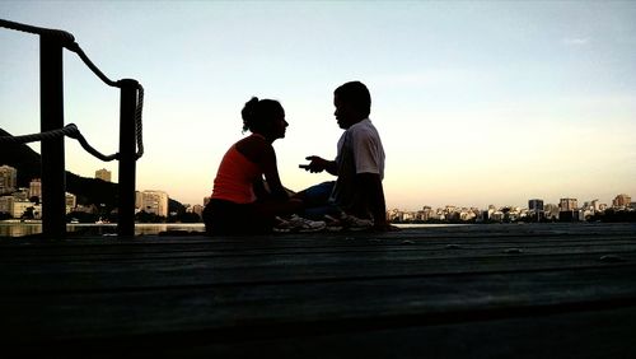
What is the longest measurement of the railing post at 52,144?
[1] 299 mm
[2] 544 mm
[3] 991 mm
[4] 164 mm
[3] 991 mm
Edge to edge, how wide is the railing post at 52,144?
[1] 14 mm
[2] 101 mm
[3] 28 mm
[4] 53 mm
[2] 101 mm
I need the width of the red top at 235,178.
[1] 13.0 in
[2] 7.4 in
[1] 13.0 in
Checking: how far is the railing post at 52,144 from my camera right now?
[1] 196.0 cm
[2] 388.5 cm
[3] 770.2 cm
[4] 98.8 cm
[2] 388.5 cm
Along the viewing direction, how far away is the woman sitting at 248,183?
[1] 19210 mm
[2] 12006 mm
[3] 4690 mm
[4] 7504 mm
[3] 4690 mm
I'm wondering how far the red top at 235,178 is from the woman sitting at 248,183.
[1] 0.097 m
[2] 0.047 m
[1] 0.097 m
